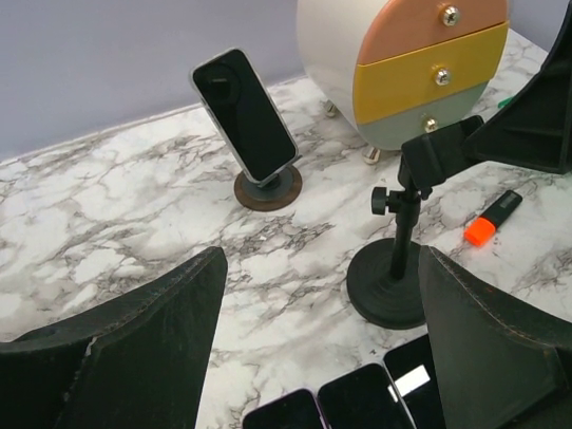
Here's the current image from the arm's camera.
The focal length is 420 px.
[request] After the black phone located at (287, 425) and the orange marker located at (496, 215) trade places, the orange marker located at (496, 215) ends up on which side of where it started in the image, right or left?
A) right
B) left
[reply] B) left
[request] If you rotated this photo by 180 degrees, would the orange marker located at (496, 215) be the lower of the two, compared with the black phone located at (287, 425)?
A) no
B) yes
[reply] B) yes
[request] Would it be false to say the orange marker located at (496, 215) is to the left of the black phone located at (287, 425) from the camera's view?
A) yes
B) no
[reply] A) yes
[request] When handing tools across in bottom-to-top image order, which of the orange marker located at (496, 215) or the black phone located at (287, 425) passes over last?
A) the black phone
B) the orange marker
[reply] B) the orange marker
